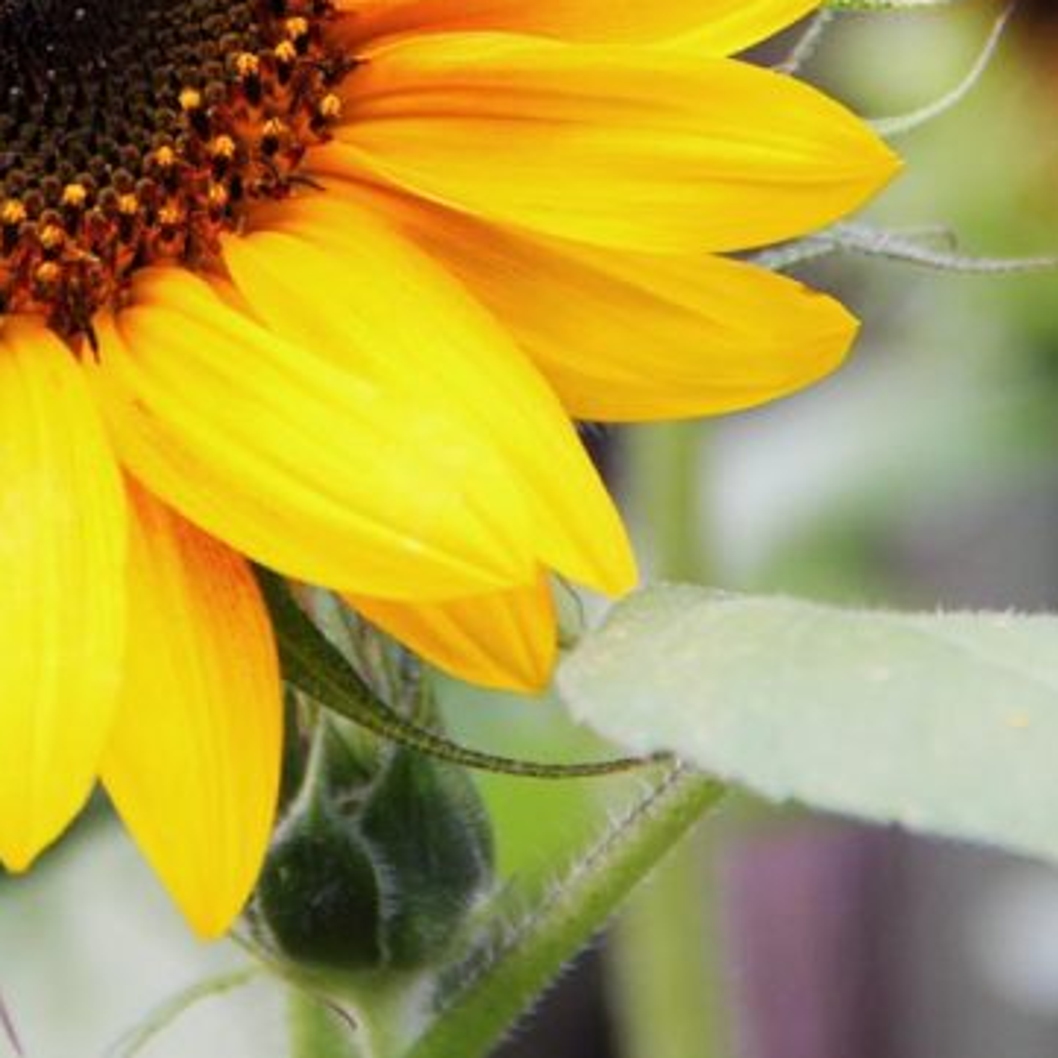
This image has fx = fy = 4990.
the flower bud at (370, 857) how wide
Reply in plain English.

The width across the flower bud at (370, 857) works out to 0.7 inches.

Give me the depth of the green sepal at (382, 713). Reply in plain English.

The green sepal at (382, 713) appears at a camera distance of 12.9 inches.

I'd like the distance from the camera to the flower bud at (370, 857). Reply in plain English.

The image puts the flower bud at (370, 857) at a depth of 13.7 inches.

